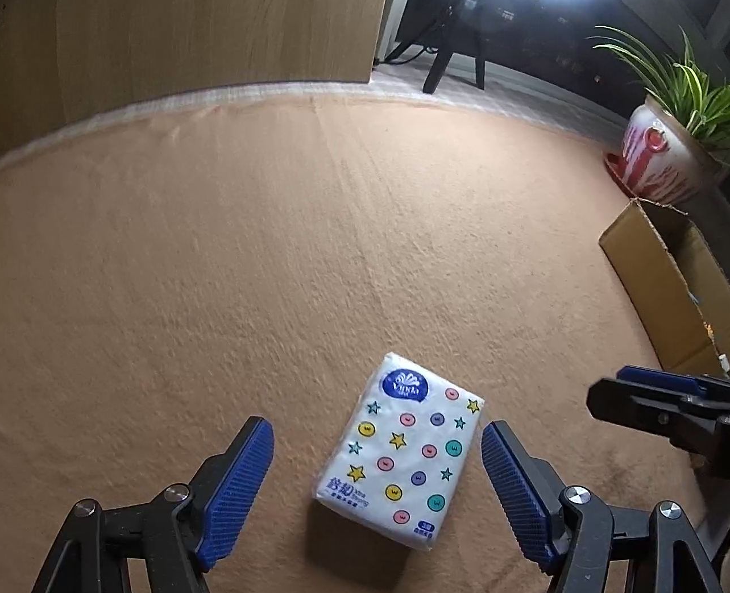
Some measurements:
Which one is more in the foreground, the tripod seen at (444, 49) or the box seen at (677, 293)? The box is the nearer one.
How far is the tan carpet seen at (262, 258) from where the picture was taken? Round it. 21 cm.
How much farther away does the spot at pixel (426, 343) sit than the white tissue pack seen at (403, 450)? Round it. About 6 cm.
Quick one: depth of the spot at pixel (513, 96)? Round it. Approximately 50 cm.
Given the spot at pixel (418, 559) and the spot at pixel (508, 345), return the one farther from the camera. The spot at pixel (508, 345) lies farther out.
